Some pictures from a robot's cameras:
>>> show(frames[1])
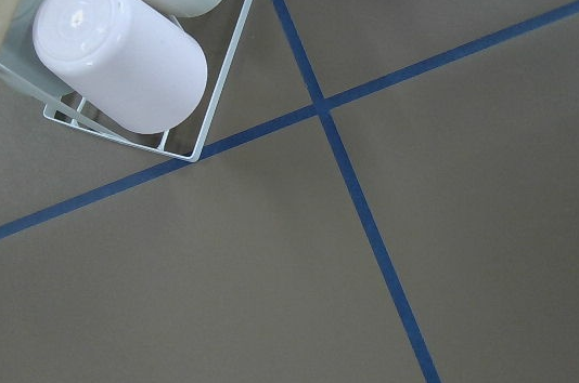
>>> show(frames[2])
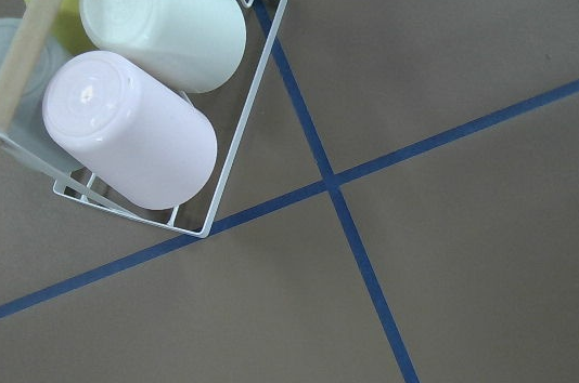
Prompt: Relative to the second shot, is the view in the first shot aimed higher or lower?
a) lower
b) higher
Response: a) lower

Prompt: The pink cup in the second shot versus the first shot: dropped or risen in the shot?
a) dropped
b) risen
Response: a) dropped

